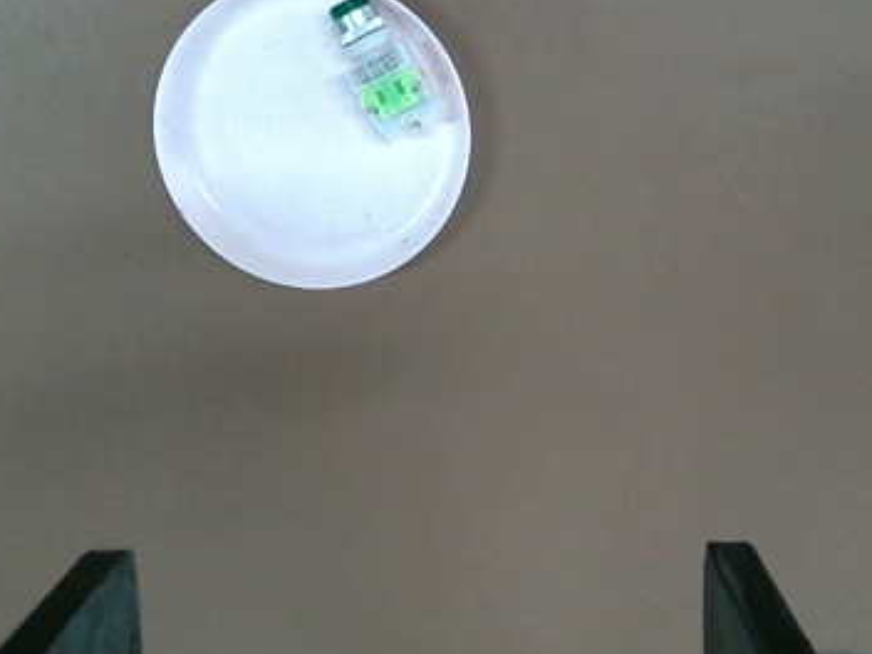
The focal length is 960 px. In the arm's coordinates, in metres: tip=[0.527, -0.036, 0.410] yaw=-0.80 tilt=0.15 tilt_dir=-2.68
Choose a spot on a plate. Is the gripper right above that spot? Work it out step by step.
Plate: pixel (278, 169)
Going straight down, the gripper lands at: (502, 148)
Gap right in the picture ≈ -0.134 m
Gap up in the picture ≈ -0.012 m
Picture right, in the arm's axes = (cos(yaw), sin(yaw)) = (cos(-0.80), sin(-0.80)) = (0.697, -0.717)
Picture up, in the arm's axes = (-sin(yaw), cos(yaw)) = (0.717, 0.697)
Move = gap right × picture right + gap up × picture up = -0.134 × (0.697, -0.717) + (-0.012) × (0.717, 0.697) = (-0.102, 0.088) m
Goal = tip + move = (0.527, -0.036) + (-0.102, 0.088) = (0.425, 0.052) m
Distance to move = √((-0.102)² + 0.088²) = 0.135 m
Lined up (within 0.02 m)? 0.135 ≥ 0.02, so no
